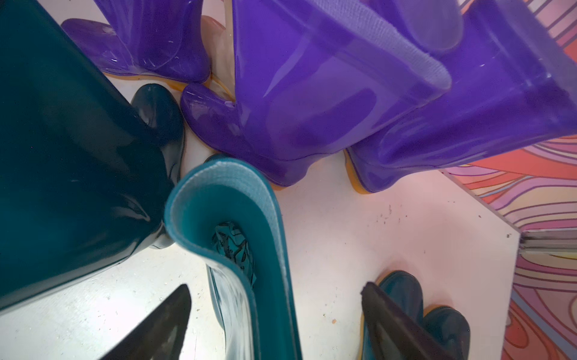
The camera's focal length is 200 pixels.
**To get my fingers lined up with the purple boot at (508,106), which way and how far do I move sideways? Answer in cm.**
right 22 cm

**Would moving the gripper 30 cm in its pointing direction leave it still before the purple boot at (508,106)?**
no

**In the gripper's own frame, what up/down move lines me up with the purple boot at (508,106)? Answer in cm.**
up 6 cm

